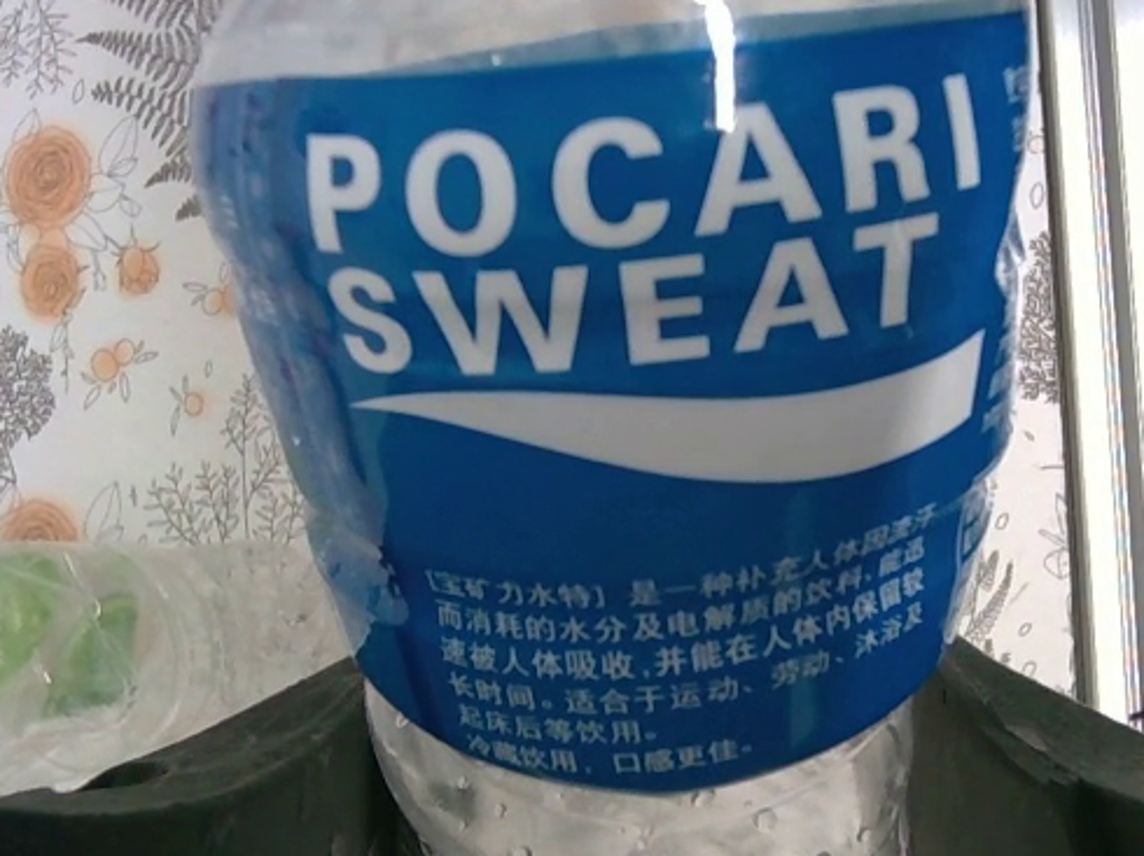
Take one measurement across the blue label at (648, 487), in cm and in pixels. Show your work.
Physical size ≈ 5.4 cm
Edge pixels: (609, 60), (676, 789)
Apparent size = √((676 − 609)² + (789 − 60)²) = 732 px
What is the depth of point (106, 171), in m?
0.352
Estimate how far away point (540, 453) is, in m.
0.064
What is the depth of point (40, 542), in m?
0.350
